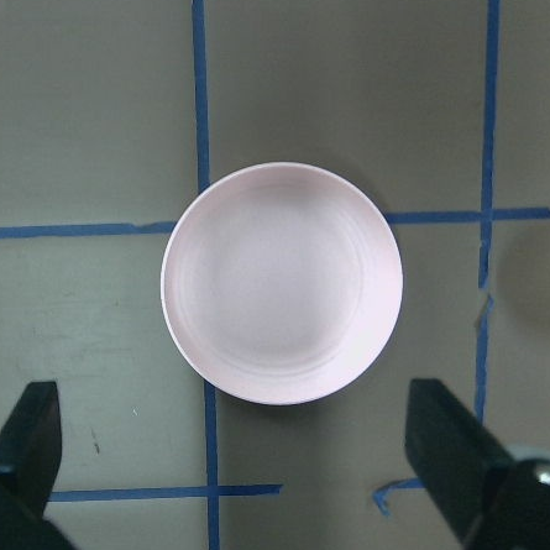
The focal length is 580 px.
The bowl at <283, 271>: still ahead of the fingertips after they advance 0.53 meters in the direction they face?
no

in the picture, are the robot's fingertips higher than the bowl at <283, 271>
no

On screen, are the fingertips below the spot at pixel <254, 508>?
no

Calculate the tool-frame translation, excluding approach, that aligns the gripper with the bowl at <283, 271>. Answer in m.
right: 0.060 and down: 0.043

